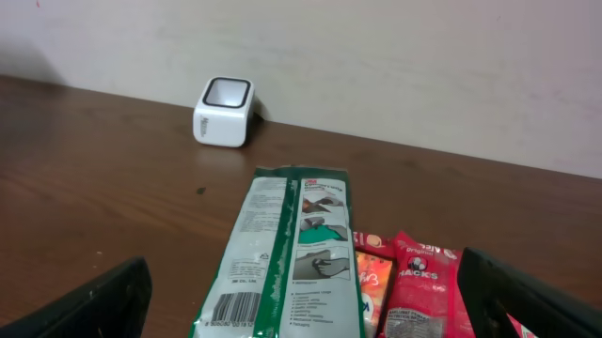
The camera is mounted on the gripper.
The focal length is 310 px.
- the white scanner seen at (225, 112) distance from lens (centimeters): 49.6
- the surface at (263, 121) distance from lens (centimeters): 63.4
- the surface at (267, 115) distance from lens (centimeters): 64.1
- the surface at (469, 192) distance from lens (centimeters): 47.5
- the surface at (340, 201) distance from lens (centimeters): 37.6
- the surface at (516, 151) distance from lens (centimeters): 57.4
